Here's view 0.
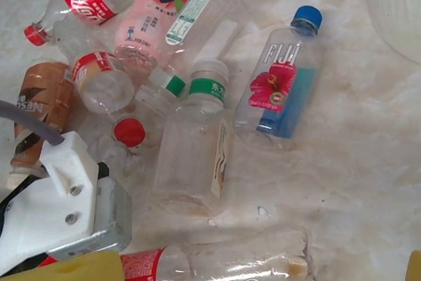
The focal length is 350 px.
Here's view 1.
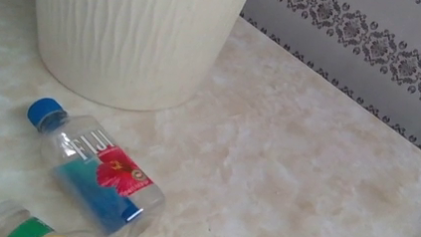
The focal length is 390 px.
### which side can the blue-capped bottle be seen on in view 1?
left

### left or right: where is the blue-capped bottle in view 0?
right

